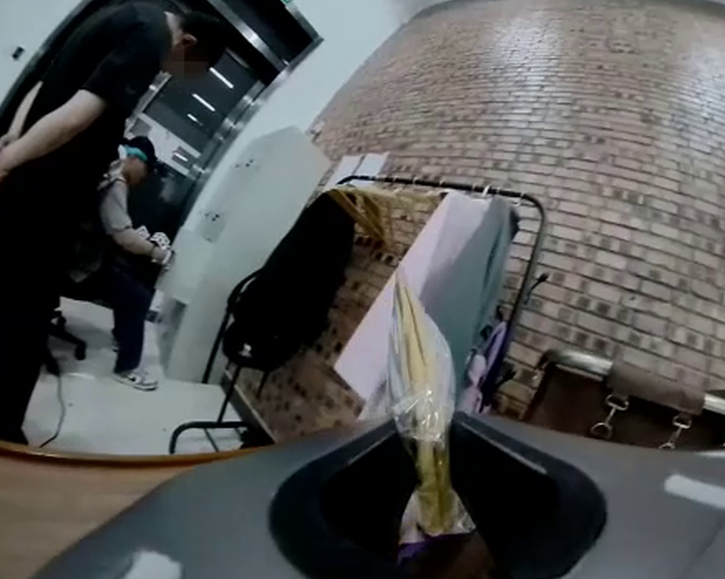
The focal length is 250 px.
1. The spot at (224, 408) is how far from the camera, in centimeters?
approximately 114.8 centimeters
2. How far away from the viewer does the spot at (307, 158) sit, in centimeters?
approximately 172.4 centimeters
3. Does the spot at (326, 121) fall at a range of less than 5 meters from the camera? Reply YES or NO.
YES
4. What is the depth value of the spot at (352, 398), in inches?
approximately 43.0 inches
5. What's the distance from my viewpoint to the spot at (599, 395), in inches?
approximately 8.9 inches
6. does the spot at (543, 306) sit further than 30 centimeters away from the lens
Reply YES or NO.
YES
